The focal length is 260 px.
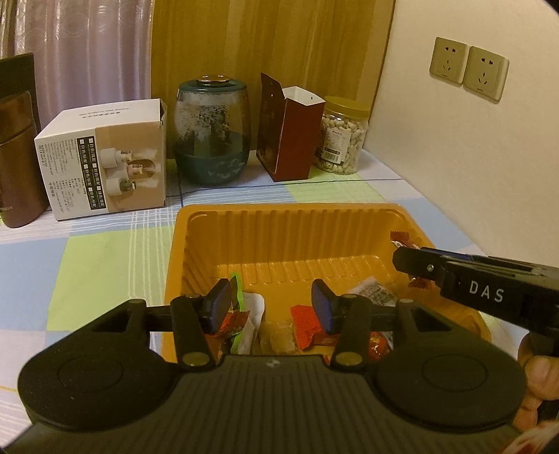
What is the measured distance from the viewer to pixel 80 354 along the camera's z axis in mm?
49

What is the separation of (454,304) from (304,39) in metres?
0.510

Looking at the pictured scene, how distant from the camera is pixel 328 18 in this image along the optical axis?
1.331 feet

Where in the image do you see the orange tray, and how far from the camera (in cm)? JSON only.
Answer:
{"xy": [349, 224], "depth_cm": 30.5}

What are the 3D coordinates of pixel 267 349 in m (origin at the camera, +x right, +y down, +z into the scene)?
(-0.005, 0.117, 0.219)

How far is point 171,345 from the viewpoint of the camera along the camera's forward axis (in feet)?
0.480

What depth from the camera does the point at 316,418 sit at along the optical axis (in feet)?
0.135

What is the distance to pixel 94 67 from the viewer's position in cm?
86.6

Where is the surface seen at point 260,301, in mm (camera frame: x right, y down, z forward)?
(-12, 82, 258)

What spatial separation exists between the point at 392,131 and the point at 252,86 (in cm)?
34.4

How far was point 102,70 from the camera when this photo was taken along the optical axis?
0.888 meters

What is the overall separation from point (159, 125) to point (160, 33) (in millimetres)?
207

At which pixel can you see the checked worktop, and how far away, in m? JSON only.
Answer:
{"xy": [87, 251], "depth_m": 0.271}

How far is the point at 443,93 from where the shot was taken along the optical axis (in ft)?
1.296

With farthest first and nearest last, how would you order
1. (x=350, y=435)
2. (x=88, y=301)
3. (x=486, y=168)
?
(x=486, y=168) > (x=88, y=301) > (x=350, y=435)

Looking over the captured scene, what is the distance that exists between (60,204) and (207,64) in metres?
0.338

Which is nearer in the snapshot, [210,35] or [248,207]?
[248,207]

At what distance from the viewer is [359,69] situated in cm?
50.5

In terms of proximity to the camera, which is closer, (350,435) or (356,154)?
(350,435)
